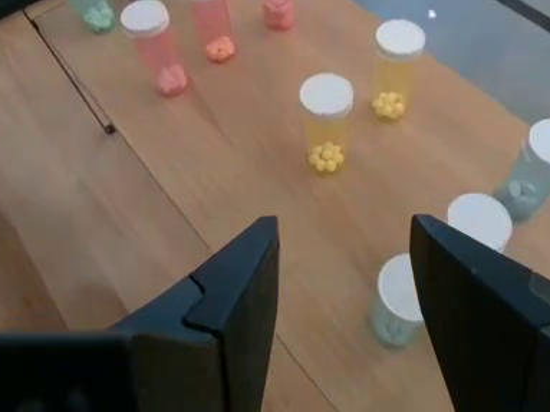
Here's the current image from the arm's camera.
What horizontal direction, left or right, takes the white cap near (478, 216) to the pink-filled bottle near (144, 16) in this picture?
Left
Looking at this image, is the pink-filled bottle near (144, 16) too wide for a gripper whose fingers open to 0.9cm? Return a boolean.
True
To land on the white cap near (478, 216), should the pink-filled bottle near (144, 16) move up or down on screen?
Down
